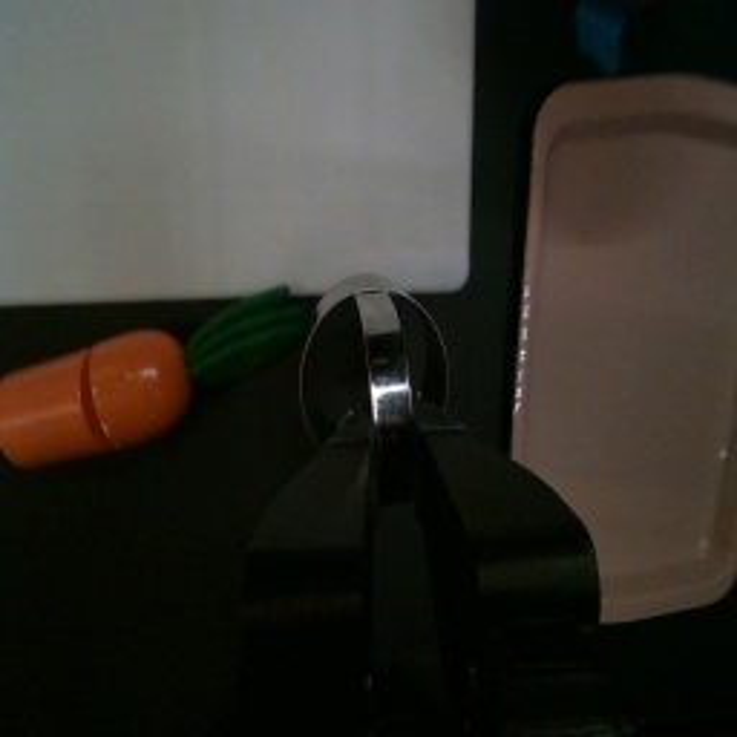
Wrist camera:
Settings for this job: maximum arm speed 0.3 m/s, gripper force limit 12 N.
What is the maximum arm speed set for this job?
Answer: The maximum arm speed is 0.3 m/s.
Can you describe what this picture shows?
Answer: A dark gripper holds a shiny metal ring-shaped item over a dark surface, with a toy carrot on the left, a white board above it and a pinkish tray on the right.
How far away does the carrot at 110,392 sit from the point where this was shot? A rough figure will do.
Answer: 0.19 meters.
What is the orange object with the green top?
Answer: A toy carrot
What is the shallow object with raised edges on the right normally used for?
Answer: It is a tray, normally used for holding or carrying things.
